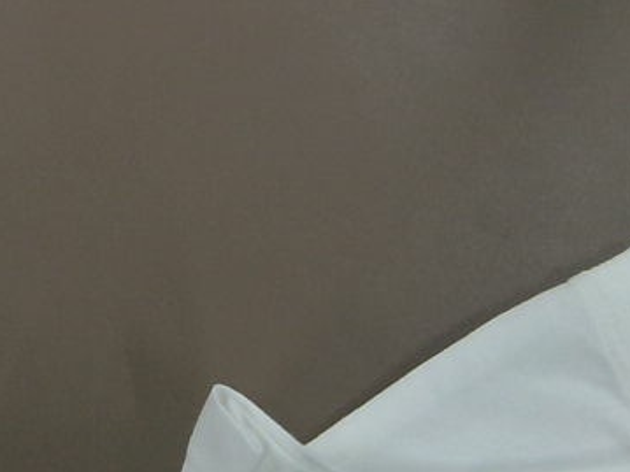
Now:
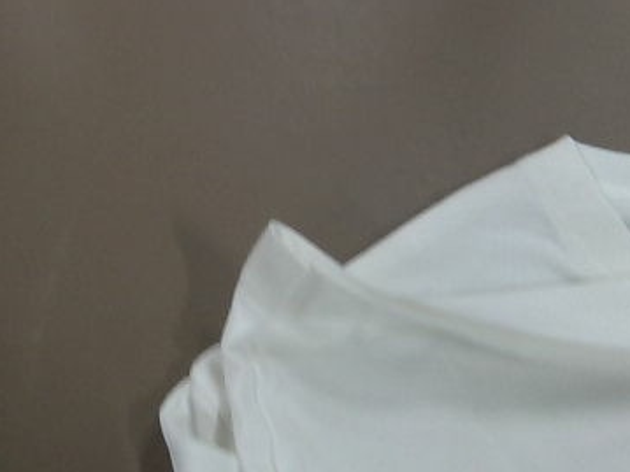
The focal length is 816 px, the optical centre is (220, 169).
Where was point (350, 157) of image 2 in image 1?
[355, 271]
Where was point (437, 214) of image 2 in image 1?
[461, 353]
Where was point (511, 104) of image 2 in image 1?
[570, 198]
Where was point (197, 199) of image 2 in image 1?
[163, 328]
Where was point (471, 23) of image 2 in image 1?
[525, 87]
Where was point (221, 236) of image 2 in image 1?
[189, 377]
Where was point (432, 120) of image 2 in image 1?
[465, 221]
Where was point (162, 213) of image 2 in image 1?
[119, 346]
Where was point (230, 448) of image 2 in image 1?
out of view
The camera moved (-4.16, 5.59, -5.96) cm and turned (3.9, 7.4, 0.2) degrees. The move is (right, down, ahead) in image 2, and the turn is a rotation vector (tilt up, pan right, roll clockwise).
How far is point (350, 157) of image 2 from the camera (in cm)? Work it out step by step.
Same point in image 1: (355, 271)
Lens distortion: small
Without the rotation = (355, 271) rotated by (-3.9, -7.4, -0.2) degrees = (250, 326)
Disparity in y = 326 - 157 = 169 px
Pixels from centre = 326 - 169 = 157 px
Depth = (focal length · move down - pixels from centre · move ahead) / disparity = (816 · 5.59 - 157 · (-5.96)) / 169 = (4561.44 - (-935.72)) / 169 = 5497.16 / 169 = 32.5 cm
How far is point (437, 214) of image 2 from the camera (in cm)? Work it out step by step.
Same point in image 1: (461, 353)
Lens distortion: small
Without the rotation = (461, 353) rotated by (-3.9, -7.4, -0.2) degrees = (354, 405)
Disparity in y = 405 - 214 = 191 px
Pixels from centre = 405 - 169 = 236 px
Depth = (focal length · move down - pixels from centre · move ahead) / disparity = (816 · 5.59 - 236 · (-5.96)) / 191 = (4561.44 - (-1406.56)) / 191 = 5968 / 191 = 31.2 cm
